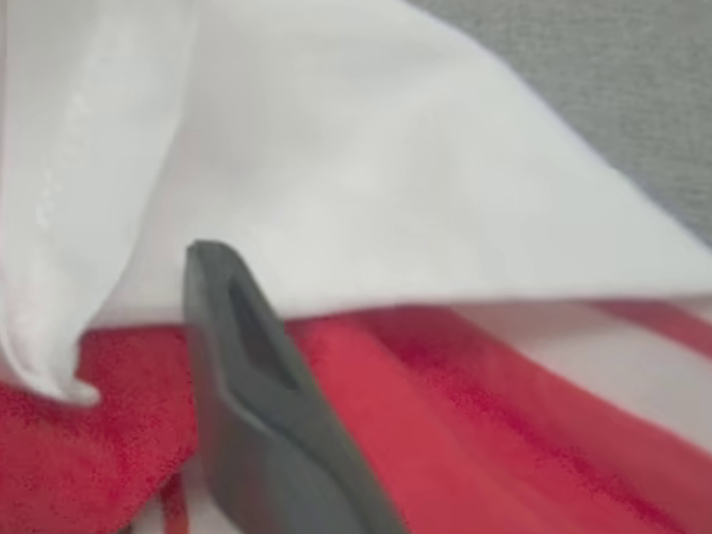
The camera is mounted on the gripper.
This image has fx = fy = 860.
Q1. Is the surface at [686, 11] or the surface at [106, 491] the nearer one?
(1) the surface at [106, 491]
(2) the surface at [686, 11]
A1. 1

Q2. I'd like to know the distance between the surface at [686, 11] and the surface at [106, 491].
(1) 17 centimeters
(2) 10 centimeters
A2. 1

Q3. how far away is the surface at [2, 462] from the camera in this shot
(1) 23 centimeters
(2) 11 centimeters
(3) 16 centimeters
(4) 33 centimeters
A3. 2

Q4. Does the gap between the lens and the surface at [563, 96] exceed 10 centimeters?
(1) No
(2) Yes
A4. 2

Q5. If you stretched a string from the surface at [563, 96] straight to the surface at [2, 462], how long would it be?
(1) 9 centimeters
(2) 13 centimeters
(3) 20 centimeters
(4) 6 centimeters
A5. 2

